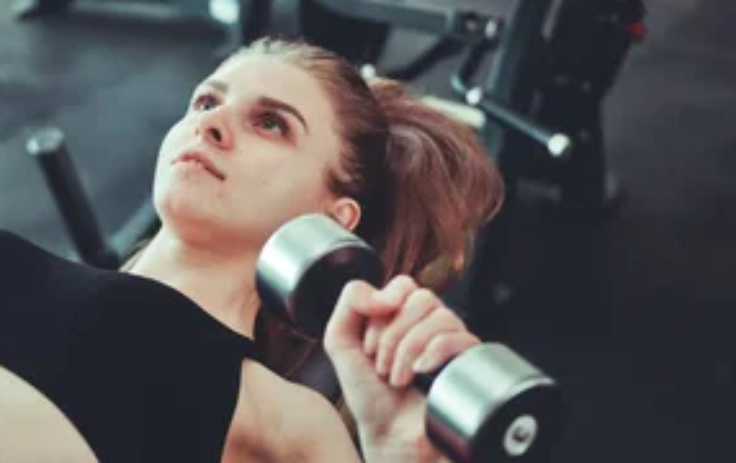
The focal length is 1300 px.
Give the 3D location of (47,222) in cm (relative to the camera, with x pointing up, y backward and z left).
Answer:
(2, -240, 60)

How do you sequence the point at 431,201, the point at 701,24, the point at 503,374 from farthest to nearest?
1. the point at 701,24
2. the point at 431,201
3. the point at 503,374

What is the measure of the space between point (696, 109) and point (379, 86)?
1.88 metres

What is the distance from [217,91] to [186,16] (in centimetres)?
236

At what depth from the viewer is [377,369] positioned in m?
0.75

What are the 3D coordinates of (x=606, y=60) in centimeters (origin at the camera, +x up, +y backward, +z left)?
(29, -226, -40)

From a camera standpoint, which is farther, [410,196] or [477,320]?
[477,320]

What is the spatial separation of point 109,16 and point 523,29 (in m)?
1.67

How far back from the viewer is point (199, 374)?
997 millimetres

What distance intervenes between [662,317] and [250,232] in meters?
1.32

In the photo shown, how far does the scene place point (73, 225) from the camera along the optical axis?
208 centimetres

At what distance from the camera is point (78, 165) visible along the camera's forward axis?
261cm

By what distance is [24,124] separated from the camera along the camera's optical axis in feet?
9.14

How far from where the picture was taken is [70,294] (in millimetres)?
1001

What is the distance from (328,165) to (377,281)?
35cm

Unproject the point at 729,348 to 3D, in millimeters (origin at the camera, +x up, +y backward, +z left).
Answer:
(-187, -2193, -579)

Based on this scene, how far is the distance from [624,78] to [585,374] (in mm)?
1295

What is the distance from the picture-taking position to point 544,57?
2110 mm

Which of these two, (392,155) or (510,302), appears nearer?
(392,155)

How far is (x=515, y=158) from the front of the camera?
6.93 ft

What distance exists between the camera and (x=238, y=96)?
3.76 feet

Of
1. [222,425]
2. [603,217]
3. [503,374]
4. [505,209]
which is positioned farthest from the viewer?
[603,217]

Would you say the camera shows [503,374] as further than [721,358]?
No
